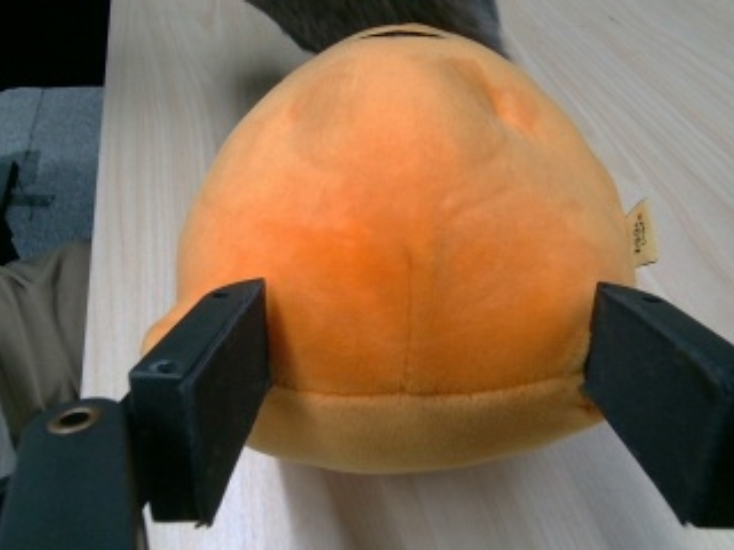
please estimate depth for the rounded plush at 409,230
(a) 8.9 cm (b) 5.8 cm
(a)
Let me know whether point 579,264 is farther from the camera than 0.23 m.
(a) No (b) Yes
(a)
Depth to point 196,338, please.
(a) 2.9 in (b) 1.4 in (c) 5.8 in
(a)
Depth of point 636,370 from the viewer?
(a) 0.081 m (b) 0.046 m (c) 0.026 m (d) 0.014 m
(a)
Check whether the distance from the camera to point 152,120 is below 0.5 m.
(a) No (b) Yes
(b)
